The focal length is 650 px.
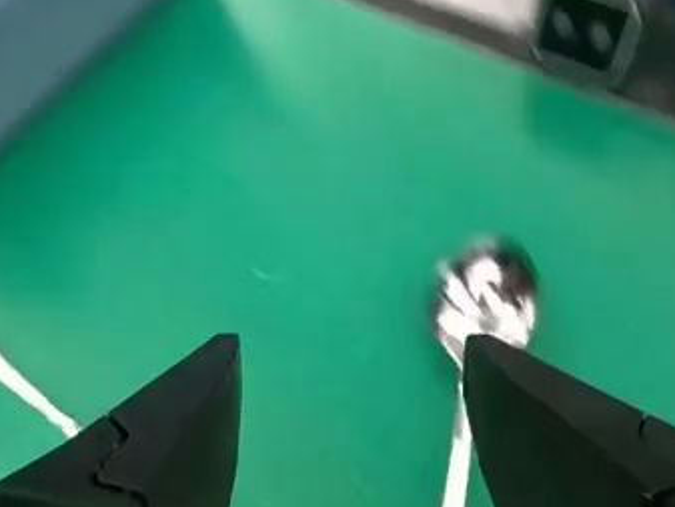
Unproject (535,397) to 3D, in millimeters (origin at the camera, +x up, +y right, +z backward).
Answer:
(-18, 24, -82)

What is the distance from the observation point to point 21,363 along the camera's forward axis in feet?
0.875

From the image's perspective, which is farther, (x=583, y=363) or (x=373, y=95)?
(x=373, y=95)

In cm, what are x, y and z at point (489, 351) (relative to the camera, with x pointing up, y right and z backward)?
(-1.5, 2.2, -9.9)

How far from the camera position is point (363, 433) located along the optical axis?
237 millimetres

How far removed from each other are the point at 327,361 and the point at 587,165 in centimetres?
14.1

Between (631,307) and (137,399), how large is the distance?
219mm

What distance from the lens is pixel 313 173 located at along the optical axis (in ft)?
0.990

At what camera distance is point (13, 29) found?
0.299 meters

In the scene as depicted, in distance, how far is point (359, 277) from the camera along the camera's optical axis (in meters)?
0.271

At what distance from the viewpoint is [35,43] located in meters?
0.313

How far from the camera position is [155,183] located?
0.309m

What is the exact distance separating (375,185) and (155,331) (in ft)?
0.380

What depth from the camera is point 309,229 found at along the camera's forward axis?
28.6 cm

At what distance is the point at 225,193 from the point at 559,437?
24.3 centimetres

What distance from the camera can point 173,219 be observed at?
0.974 feet

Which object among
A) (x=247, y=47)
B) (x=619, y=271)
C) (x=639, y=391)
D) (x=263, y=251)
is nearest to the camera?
(x=639, y=391)

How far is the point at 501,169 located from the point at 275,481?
163mm

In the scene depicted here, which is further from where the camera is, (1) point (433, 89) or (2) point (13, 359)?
(1) point (433, 89)

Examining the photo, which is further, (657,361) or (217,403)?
(657,361)

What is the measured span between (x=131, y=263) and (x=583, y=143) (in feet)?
0.683

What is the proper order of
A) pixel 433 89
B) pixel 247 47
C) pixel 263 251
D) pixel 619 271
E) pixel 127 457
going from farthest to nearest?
pixel 247 47, pixel 433 89, pixel 263 251, pixel 619 271, pixel 127 457

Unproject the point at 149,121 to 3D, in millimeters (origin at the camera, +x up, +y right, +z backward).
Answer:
(69, -98, -331)
